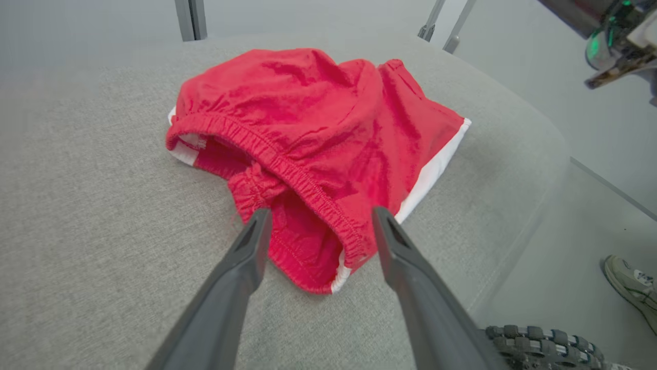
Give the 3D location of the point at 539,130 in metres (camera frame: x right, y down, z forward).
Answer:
(0.347, -0.107, 0.399)

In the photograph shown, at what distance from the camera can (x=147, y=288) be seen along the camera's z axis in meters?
0.15

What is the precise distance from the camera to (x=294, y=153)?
17.2 cm

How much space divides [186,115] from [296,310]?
0.506 feet

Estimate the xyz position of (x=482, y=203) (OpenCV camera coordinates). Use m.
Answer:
(0.166, 0.008, 0.266)

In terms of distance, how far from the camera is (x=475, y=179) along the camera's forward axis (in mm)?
284

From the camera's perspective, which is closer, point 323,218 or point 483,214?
point 323,218

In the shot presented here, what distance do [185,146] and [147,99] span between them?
0.10 m

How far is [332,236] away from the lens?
0.598ft

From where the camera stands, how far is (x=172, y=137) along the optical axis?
17.4cm

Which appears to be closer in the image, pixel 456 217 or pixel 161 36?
pixel 456 217

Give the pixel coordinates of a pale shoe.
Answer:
[629,288]

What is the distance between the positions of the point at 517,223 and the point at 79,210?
15.36 inches

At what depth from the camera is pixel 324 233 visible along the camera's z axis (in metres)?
0.18

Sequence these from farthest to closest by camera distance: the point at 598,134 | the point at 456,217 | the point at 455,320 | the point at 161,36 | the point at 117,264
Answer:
the point at 598,134 → the point at 161,36 → the point at 456,217 → the point at 117,264 → the point at 455,320

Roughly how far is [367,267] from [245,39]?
15.09 inches

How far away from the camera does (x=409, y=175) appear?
9.28 inches

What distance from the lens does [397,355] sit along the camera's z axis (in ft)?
0.55
